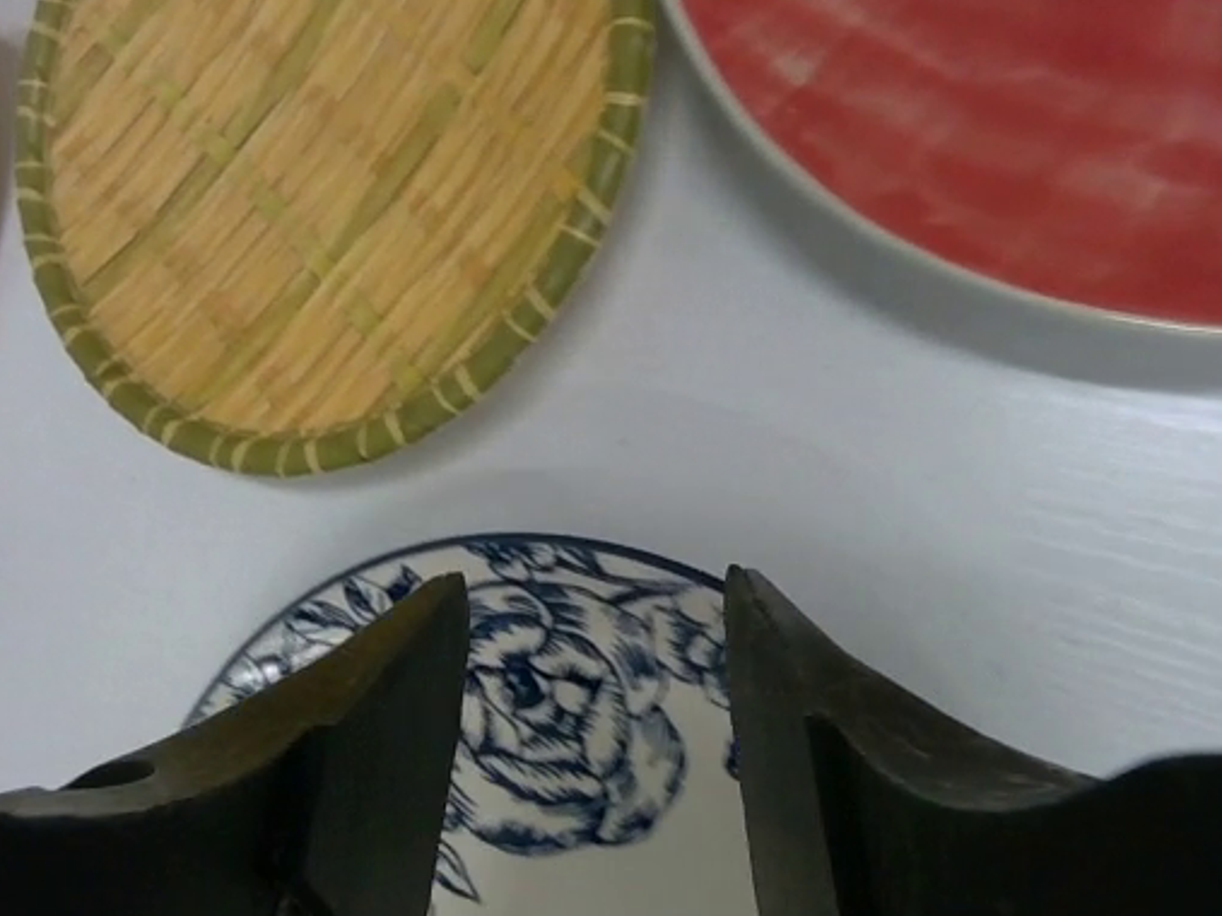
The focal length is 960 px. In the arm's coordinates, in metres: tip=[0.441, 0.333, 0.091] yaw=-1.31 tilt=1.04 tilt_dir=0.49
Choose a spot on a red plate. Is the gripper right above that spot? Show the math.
Red plate: pixel (1114, 102)
Going straight down, the gripper lands at: (666, 593)
Gap right in the picture ≈ 0.082 m
Gap up in the picture ≈ 0.083 m
Picture right, in the arm's axes = (cos(yaw), sin(yaw)) = (cos(-1.31), sin(-1.31)) = (0.258, -0.966)
Picture up, in the arm's axes = (-sin(yaw), cos(yaw)) = (0.966, 0.258)
Move = gap right * picture right + gap up * picture up = 0.082 * (0.258, -0.966) + 0.083 * (0.966, 0.258) = (0.101, -0.058) m
New position = tip + move = (0.441, 0.333) + (0.101, -0.058) = (0.542, 0.275) m
Distance to move = sqrt(0.101^2 + (-0.058)^2) = 0.116 m
Lined up (within 0.02 m)? 0.116 >= 0.02, so no
